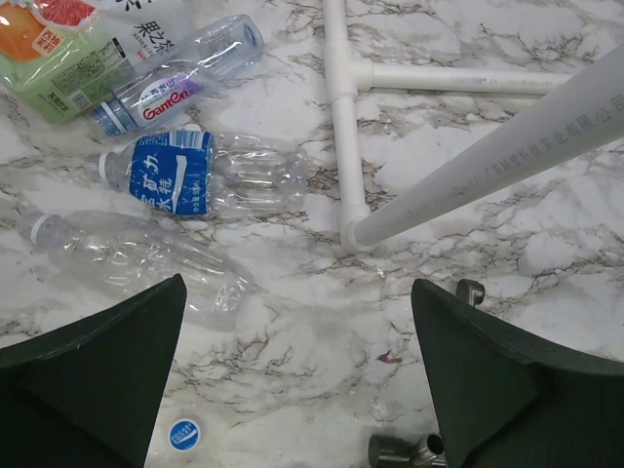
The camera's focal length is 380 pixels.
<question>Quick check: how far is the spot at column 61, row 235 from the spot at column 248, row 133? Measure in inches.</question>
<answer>8.3</answer>
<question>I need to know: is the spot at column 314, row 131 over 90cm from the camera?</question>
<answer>No</answer>
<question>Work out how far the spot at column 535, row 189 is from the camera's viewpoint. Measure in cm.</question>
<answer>46.0</answer>
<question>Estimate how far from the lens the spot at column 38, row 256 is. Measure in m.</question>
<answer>0.361</answer>
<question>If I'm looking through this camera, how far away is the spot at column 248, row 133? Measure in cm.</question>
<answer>41.4</answer>
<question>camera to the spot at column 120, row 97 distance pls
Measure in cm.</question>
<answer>34.8</answer>
